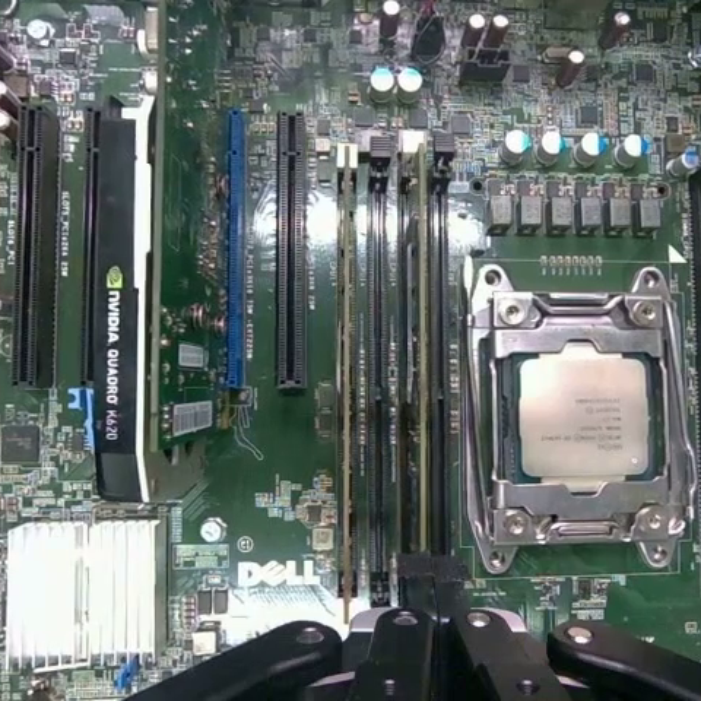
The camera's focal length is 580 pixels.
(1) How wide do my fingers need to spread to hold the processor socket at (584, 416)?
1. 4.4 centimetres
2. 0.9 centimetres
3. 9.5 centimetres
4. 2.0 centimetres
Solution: 1
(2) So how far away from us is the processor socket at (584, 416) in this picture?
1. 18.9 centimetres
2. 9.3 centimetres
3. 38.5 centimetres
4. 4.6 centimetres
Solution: 1
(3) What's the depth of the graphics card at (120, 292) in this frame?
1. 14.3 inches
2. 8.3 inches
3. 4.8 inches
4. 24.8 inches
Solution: 3
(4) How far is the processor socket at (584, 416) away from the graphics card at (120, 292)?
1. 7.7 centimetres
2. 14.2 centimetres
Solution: 2
